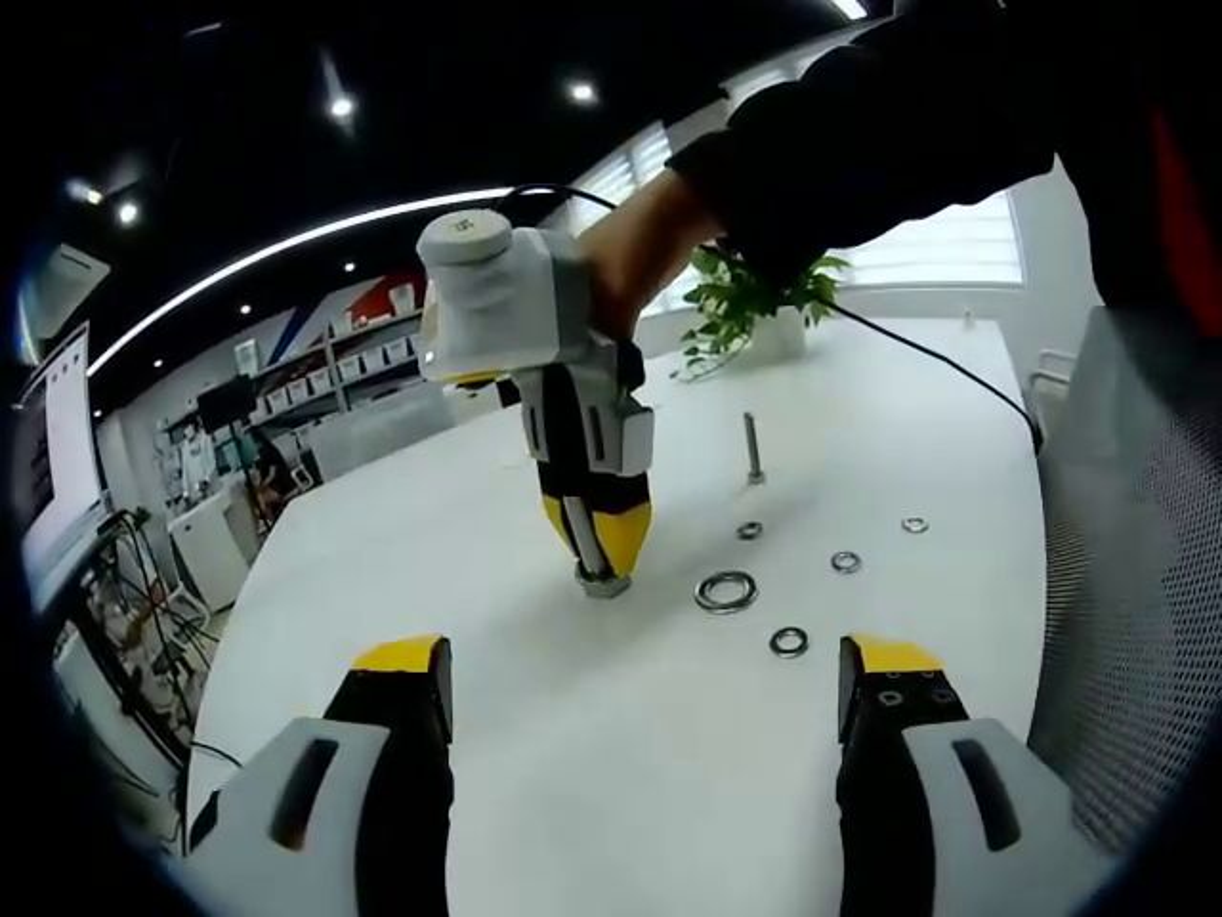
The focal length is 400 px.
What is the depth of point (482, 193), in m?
3.662
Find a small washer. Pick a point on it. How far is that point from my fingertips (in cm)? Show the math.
Where the fingertips would meet: pixel (648, 658), depth ≈ 11.6 cm
Small washer: pixel (715, 606), depth ≈ 20.6 cm
Ahead = object depth − fingertip depth = 20.6 − 11.6 = 9.0 cm
Right of the fingertips ≈ 3.8 cm
Down from the fingertips ≈ 1.5 cm
Straight-line distance = √(ahead² + right² + down²) = √(9.0² + 3.8² + 1.5²) = 9.9 cm
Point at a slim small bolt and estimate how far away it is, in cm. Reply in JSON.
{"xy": [749, 419], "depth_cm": 32.2}
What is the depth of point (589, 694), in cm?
16.6
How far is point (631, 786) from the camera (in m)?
0.117
